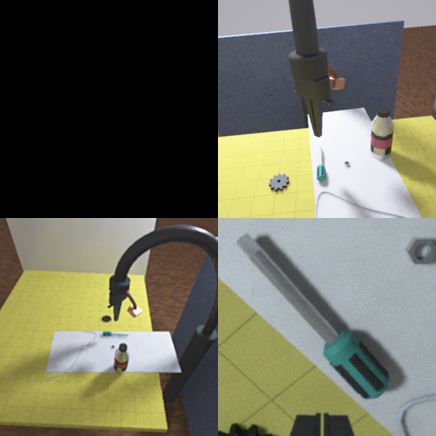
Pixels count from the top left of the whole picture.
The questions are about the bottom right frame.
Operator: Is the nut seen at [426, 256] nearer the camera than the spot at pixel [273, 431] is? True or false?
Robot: True.
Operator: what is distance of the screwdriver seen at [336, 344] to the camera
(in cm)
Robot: 18.7 centimetres.
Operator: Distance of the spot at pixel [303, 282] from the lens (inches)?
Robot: 7.5 inches.
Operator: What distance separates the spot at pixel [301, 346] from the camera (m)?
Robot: 0.206 metres.
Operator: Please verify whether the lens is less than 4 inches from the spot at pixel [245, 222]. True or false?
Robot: False.
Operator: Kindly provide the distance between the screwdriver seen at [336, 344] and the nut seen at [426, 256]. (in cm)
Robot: 6.5 centimetres.
